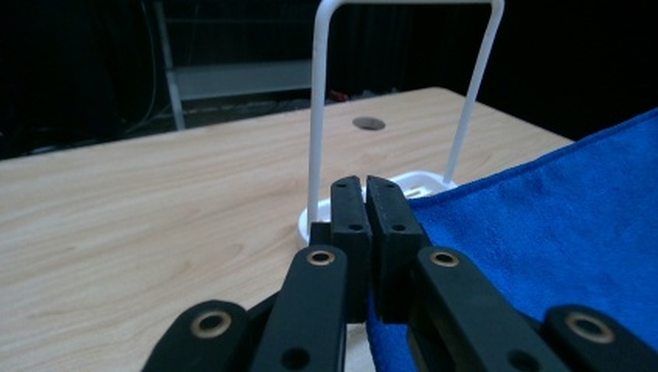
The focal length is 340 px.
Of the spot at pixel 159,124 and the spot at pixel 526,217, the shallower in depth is the spot at pixel 526,217.
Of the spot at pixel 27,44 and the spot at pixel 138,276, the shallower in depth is the spot at pixel 138,276.
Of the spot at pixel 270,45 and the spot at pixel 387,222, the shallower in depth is the spot at pixel 387,222.
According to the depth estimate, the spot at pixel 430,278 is 6.4 cm from the camera.
